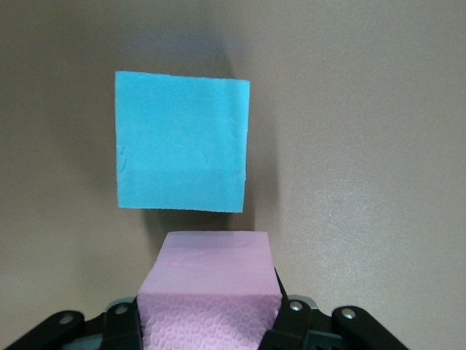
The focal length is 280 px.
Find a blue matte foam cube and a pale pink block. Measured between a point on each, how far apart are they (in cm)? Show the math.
Blue matte foam cube: pixel (182, 125), depth ≈ 12.4 cm
Pale pink block: pixel (209, 294), depth ≈ 11.1 cm
Gap across the image ≈ 7.0 cm
Depth gap = 12.4 − 11.1 = 1.3 cm
Total distance = √(gap across the image² + depth gap²) = √(7.0² + 1.3²) = 7.1 cm
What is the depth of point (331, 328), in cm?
10.7
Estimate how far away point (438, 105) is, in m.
0.171
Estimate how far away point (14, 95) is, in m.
0.191
